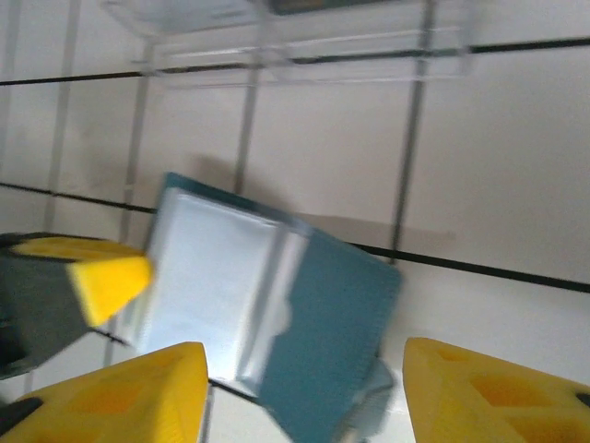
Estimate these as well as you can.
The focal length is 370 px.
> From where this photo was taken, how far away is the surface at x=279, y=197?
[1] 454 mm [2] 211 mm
[2]
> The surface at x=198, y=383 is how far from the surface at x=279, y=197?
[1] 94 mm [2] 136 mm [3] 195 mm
[2]
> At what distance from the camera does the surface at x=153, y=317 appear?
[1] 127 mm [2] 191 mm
[2]
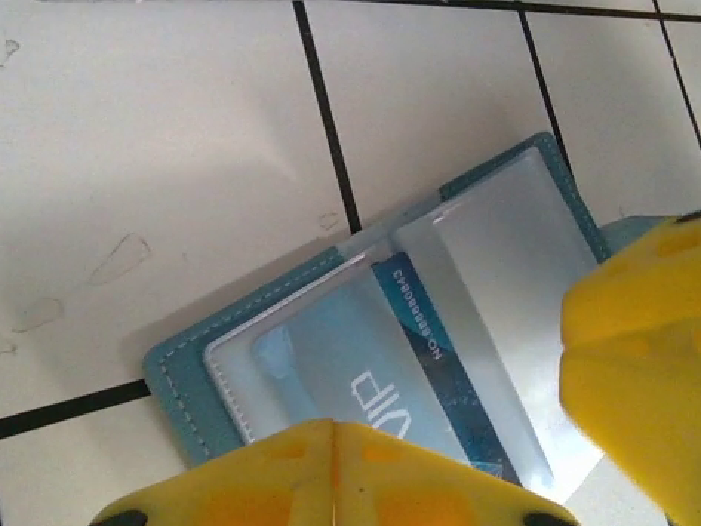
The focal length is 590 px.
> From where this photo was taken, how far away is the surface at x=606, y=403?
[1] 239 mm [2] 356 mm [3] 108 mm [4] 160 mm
[3]
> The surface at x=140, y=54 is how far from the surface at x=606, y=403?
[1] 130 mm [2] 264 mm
[1]
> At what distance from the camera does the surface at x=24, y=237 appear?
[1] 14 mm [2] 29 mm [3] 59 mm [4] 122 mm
[4]
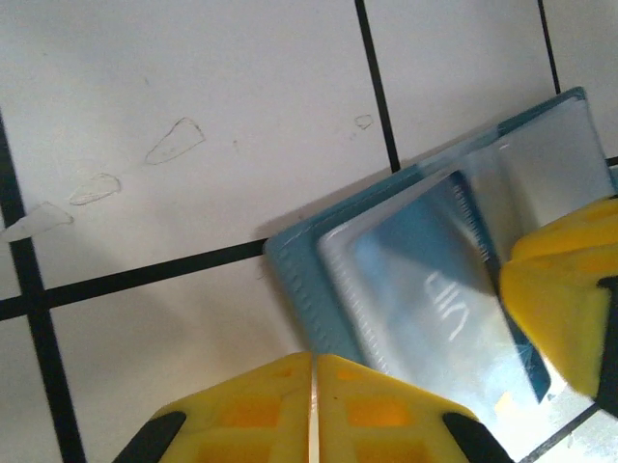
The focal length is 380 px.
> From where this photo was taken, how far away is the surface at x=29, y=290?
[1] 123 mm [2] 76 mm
[2]
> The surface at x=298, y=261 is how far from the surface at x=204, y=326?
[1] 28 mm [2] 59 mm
[1]
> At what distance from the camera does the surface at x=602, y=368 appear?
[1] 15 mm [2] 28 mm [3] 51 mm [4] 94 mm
[4]
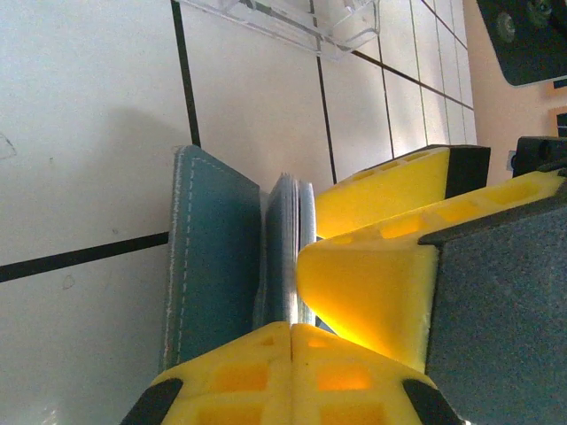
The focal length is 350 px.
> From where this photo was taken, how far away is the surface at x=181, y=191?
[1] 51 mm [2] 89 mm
[2]
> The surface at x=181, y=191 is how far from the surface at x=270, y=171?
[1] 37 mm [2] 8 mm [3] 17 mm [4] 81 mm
[4]
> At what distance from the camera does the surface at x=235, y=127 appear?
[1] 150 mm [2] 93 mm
[1]
